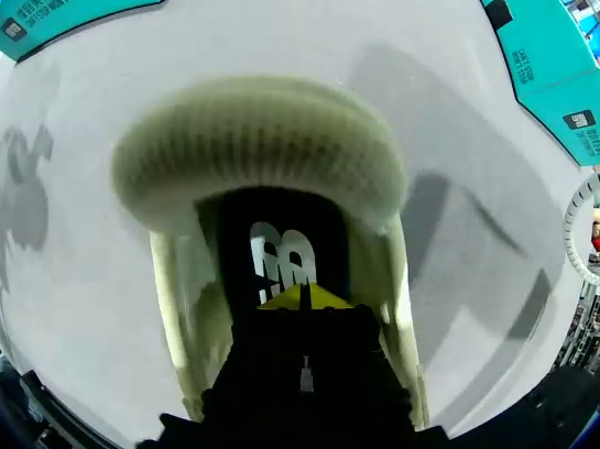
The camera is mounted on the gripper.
**Question:** Judge whether point <403, 103> lies more than 20 centimeters away from the camera. Return a boolean.
**Answer:** False

**Question:** Roughly how far is point <205, 17> from point <423, 258> in the actual scene?
**Answer:** Around 25.4 centimeters.

**Question:** Depth of point <273, 55> from the viewer?
**Answer:** 12.9 centimeters.

**Question:** Can you tell how far point <205, 17> is from the camera?
**Answer:** Roughly 11.8 centimeters.

**Question:** Estimate the distance from the camera to point <282, 11>.
**Answer:** 12.5 centimeters, roughly.

**Question:** Estimate depth: point <423, 258>.
**Answer:** Roughly 15.5 centimeters.

**Question:** Depth reading at point <286, 10>?
**Answer:** Point <286, 10> sits about 12.5 centimeters away.

